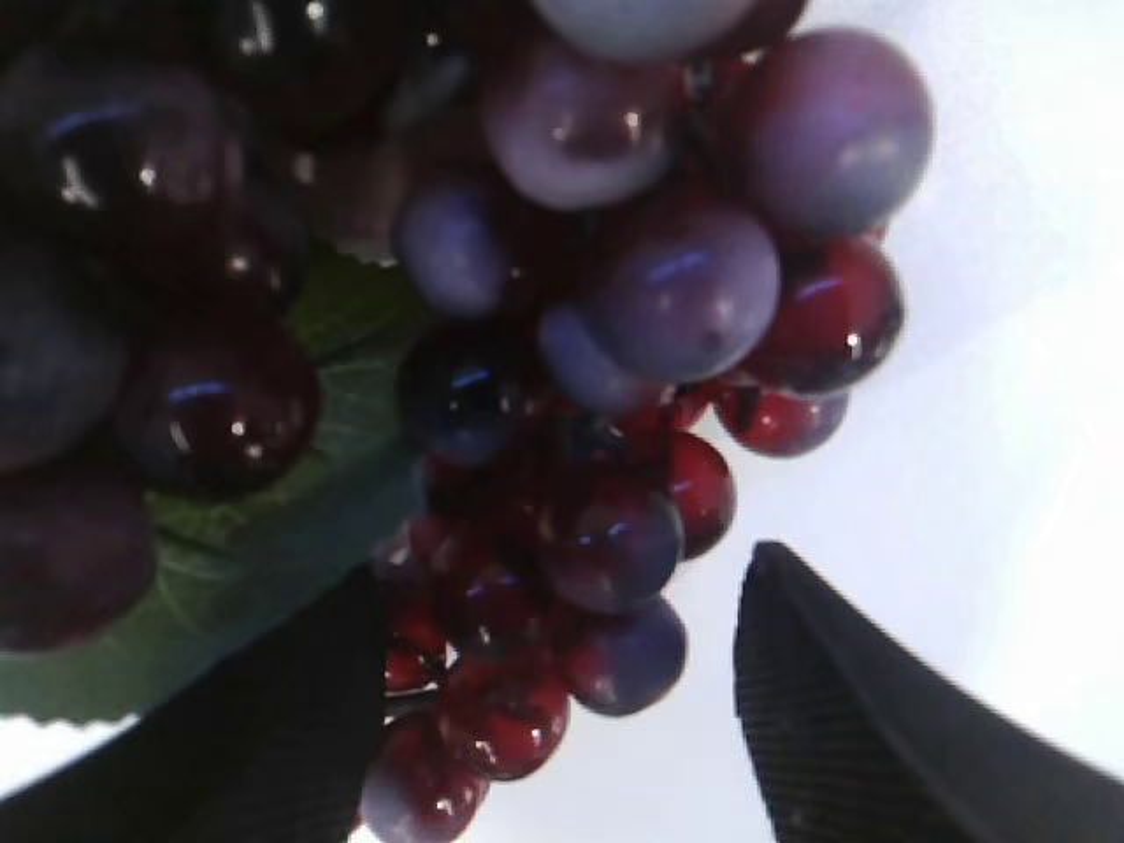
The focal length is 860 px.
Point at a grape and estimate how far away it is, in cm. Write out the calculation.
Location: (580, 352)
Edges: (538, 328), (639, 407)
Size in the image = √((639 - 538)² + (407 - 328)²) = 128 px
Actual size ≈ 1.5 cm
Depth = focal length × actual size / size in the image = 860 × 1.5 / 128 = 10.1 cm
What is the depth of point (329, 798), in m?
0.094
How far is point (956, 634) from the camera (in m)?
0.187
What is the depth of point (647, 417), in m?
0.117
